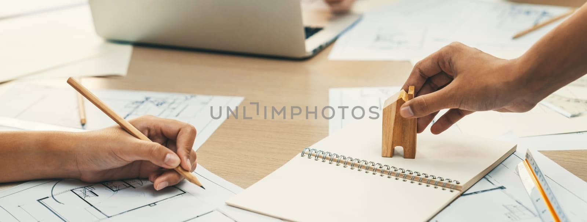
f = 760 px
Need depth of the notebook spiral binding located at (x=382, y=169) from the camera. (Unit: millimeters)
about 746 mm
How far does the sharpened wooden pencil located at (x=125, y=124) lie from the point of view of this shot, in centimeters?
about 74.4 cm
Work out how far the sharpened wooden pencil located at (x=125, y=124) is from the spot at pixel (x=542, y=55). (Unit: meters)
about 0.397 m
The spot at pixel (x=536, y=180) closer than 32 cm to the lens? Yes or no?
no
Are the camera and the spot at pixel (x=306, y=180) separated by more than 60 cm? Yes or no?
yes
